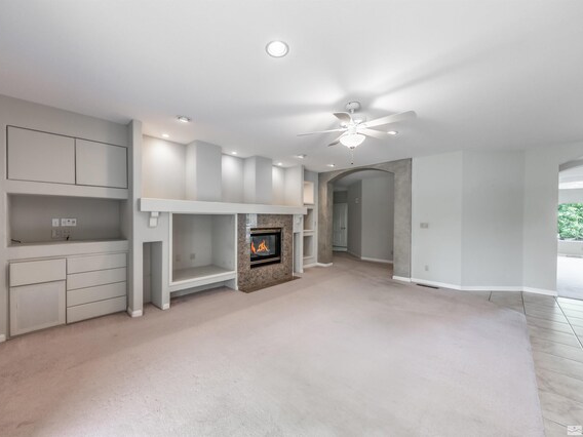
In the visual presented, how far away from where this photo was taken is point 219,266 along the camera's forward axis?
4.87 meters

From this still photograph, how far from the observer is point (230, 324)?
10.2ft

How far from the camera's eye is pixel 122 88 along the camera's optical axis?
2505 millimetres

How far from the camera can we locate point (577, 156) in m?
4.44

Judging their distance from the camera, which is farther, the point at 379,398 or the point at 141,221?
the point at 141,221

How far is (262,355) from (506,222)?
5422 mm

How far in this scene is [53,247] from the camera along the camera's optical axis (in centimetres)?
283

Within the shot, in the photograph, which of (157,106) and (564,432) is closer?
(564,432)

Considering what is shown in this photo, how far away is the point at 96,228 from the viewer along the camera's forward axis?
358 centimetres

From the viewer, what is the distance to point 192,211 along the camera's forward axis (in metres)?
3.84

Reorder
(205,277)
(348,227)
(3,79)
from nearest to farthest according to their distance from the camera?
(3,79) → (205,277) → (348,227)

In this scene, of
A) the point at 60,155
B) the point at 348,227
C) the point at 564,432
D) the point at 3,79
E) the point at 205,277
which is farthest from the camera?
the point at 348,227

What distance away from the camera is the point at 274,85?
246 centimetres

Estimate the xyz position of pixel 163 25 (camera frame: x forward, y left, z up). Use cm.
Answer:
(166, 93, 139)

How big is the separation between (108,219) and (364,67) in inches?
164

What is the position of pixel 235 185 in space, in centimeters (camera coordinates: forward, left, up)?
(552, 134, 78)

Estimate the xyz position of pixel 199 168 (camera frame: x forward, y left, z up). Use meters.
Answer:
(4.33, 1.73, 0.93)

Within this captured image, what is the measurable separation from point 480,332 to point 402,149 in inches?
131

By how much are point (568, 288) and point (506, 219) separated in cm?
205

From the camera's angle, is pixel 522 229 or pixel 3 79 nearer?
pixel 3 79

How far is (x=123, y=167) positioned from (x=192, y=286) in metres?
2.16

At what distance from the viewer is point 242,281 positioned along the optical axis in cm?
471

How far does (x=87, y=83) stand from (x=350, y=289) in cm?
500
